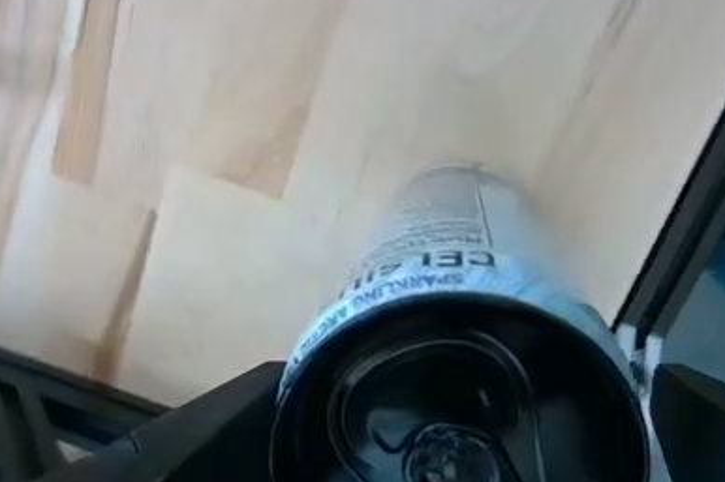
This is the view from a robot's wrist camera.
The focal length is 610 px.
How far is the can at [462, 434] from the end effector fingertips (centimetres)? 1.6 cm
